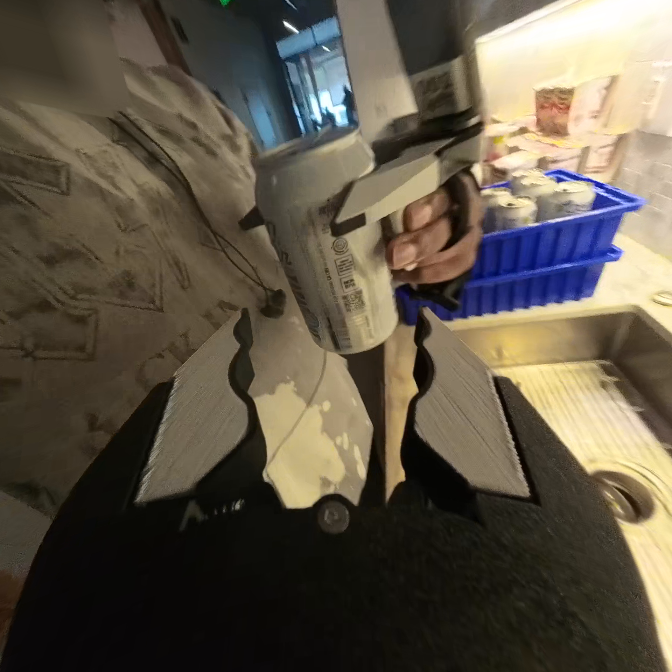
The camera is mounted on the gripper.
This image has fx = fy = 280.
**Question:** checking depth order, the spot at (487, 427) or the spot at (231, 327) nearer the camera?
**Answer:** The spot at (487, 427).

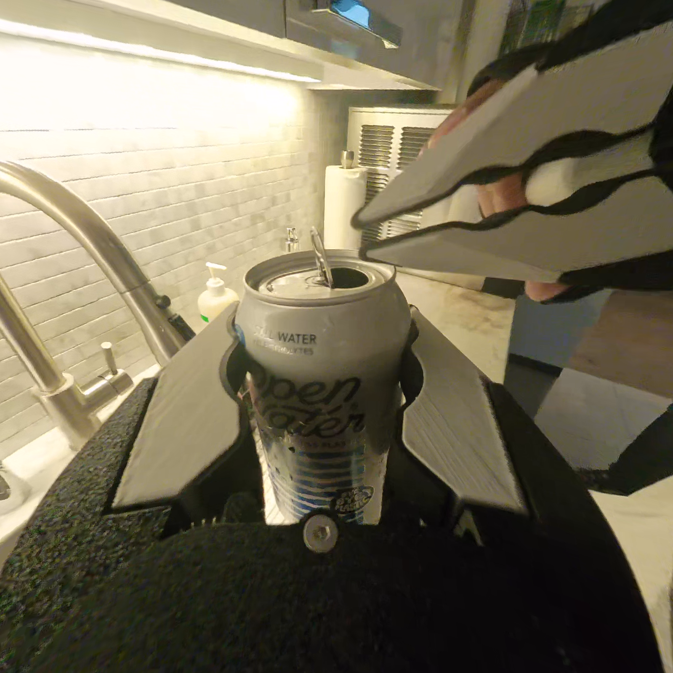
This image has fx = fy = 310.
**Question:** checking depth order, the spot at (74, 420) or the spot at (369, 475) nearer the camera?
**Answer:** The spot at (369, 475).

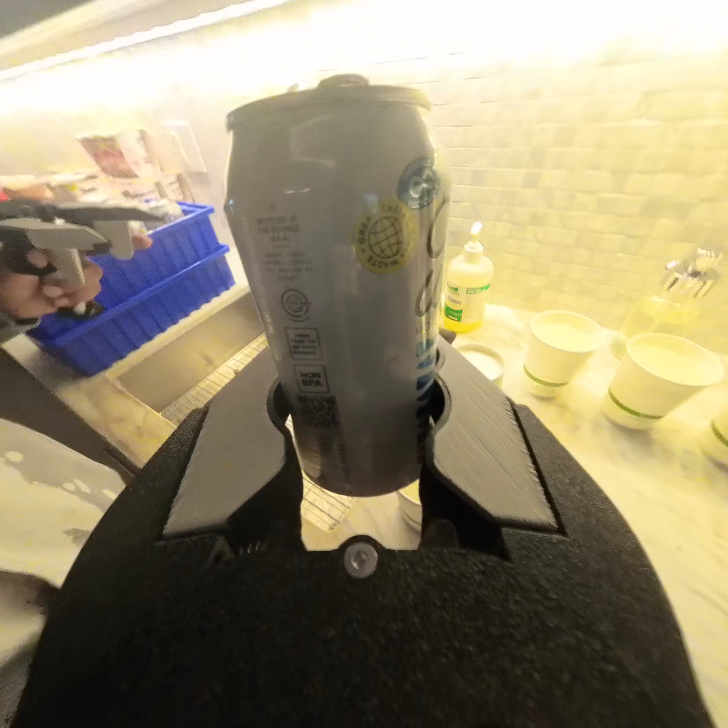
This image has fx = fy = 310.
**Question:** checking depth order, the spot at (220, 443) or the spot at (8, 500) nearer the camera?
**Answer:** The spot at (220, 443).

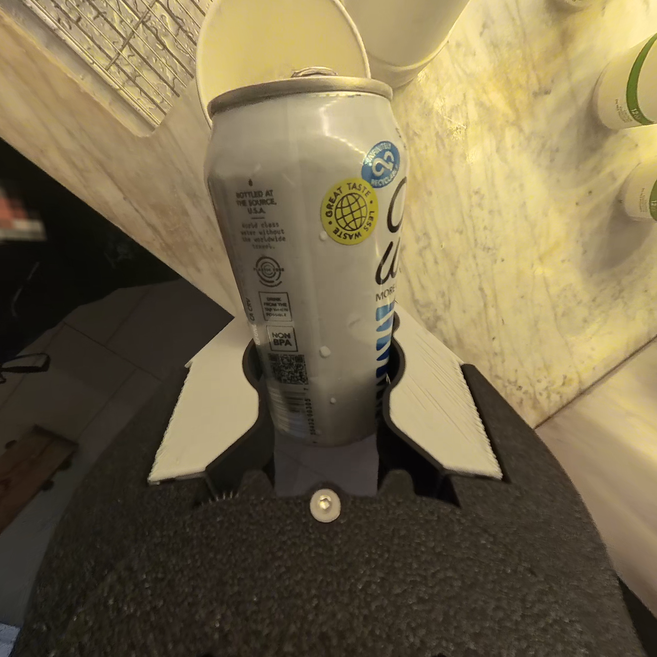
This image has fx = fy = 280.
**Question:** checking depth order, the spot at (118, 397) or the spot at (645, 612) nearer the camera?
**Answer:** The spot at (645, 612).

